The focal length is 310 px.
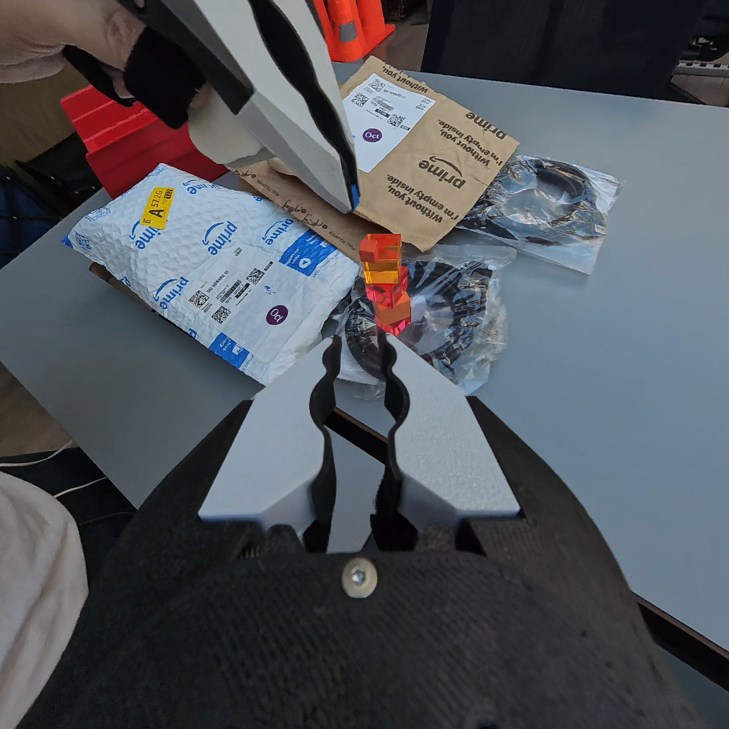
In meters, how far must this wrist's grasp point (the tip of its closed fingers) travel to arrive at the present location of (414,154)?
0.333

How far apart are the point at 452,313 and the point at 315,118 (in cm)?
17.7

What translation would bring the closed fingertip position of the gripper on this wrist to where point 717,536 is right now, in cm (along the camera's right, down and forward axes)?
(24.7, 13.3, 5.9)

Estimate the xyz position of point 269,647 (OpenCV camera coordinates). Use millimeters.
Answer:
(-13, 40, 43)

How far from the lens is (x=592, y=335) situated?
288 mm

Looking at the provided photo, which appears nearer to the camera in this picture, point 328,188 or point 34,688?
point 328,188

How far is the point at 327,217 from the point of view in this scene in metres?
0.358

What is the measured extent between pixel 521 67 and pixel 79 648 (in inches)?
33.28

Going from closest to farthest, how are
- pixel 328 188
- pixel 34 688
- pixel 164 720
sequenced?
pixel 164 720, pixel 328 188, pixel 34 688

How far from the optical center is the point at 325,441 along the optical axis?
0.263 ft

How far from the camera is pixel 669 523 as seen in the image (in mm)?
220

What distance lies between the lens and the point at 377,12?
8.054 ft

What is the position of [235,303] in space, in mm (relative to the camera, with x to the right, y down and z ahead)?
(-144, -68, 341)

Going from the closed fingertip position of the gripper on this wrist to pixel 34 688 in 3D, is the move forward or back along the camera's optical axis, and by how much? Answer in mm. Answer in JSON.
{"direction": "forward", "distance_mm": 47}

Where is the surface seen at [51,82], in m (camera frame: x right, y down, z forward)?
(-1.662, -1.498, 1.625)

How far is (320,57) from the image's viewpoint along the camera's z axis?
0.140m

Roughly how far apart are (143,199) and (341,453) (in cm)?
36.7

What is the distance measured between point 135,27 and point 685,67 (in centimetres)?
290.1

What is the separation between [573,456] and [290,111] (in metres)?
0.294

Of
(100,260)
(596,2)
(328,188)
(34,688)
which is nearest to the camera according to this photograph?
(328,188)

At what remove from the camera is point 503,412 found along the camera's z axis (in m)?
0.272

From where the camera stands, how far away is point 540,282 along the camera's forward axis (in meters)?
0.321

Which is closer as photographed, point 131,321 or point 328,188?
point 328,188

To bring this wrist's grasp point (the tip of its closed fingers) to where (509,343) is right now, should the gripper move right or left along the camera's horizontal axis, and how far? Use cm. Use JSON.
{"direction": "right", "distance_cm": 14.3}

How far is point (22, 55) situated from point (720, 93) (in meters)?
2.894

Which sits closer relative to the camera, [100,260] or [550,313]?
[550,313]

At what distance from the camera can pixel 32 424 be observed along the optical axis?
4.663ft
